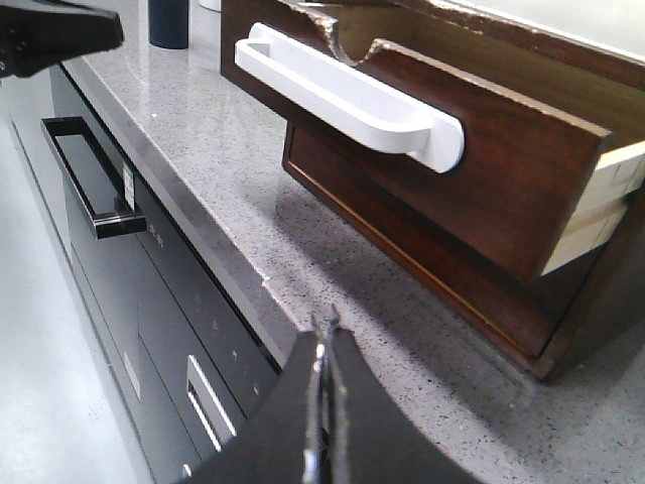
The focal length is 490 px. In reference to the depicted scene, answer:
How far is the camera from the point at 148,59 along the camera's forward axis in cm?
79.7

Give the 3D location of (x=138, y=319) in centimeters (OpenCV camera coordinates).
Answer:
(-31.5, 14.7, 83.2)

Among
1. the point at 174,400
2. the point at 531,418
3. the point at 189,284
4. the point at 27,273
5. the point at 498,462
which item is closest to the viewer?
the point at 498,462

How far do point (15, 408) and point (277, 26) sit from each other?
1.20m

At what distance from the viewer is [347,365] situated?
0.309 feet

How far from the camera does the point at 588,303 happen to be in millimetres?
301

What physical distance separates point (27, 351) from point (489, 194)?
1.40 meters

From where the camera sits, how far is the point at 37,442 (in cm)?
110.0

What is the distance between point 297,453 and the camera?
0.07 meters

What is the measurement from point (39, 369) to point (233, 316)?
3.410 feet

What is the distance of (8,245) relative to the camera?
1624 millimetres

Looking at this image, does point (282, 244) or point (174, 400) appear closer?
point (282, 244)

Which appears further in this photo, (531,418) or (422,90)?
(531,418)

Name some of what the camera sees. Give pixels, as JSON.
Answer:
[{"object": "black oven handle", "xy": [76, 186]}]

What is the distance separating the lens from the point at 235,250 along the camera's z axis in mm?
425

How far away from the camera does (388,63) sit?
0.28 m

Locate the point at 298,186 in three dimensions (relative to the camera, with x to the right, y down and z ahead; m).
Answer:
(-0.030, -0.049, 0.533)

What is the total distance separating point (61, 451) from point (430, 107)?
1184 mm
